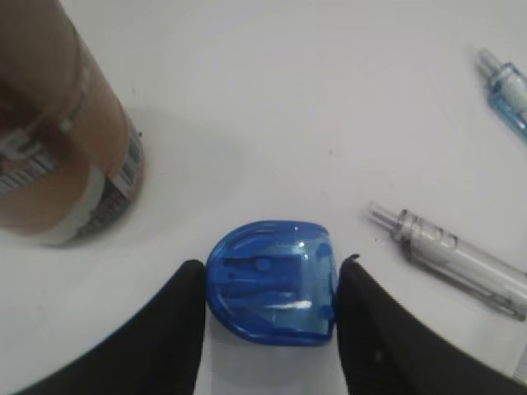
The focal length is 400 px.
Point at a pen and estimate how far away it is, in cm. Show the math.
Pixel: (438, 251)
Opposite edges: (439, 277), (459, 239)
Apparent size = sqrt((459 - 439)^2 + (277 - 239)^2) = 43 px
Physical size ≈ 1.5 cm
Distance = focal length * physical size / apparent size = 400 * 1.5 / 43 = 14.0 cm
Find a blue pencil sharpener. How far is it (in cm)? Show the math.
Pixel: (272, 271)
Opposite edges: (271, 220), (271, 344)
Apparent size = 344 - 220 = 124 px
Physical size ≈ 3.7 cm
Distance = focal length * physical size / apparent size = 400 * 3.7 / 124 = 11.9 cm
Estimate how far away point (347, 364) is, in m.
0.105
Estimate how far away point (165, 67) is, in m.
0.179
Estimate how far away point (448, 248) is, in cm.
13.4
